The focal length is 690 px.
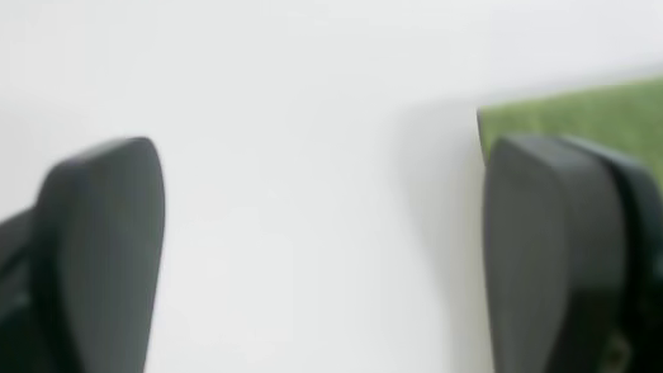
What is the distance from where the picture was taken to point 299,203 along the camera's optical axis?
22.4 centimetres

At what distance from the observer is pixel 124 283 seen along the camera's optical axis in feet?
0.324

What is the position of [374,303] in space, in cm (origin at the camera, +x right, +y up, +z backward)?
(1.4, -3.8, -21.8)

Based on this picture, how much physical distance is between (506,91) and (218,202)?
0.098m

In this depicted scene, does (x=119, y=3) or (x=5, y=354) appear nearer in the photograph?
(x=5, y=354)

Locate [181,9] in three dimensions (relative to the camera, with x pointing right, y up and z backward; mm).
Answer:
(-49, 58, -232)

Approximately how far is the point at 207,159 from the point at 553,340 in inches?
6.53

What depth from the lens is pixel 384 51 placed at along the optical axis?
219mm

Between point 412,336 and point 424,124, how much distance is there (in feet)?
0.219

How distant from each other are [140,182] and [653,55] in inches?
6.33

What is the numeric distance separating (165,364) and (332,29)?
0.408 feet

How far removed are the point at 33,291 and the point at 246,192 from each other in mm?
148

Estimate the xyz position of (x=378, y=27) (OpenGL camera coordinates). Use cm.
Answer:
(1.5, 5.0, -21.9)

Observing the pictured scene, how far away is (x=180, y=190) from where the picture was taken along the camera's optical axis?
0.231m

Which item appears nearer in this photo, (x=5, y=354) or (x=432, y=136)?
(x=5, y=354)

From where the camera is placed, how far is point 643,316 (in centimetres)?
7.7

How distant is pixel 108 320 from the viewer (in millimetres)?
93

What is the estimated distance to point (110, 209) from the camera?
9.6 centimetres

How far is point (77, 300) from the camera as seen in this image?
84mm

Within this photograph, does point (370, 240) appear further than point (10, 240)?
Yes

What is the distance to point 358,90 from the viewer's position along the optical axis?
220mm
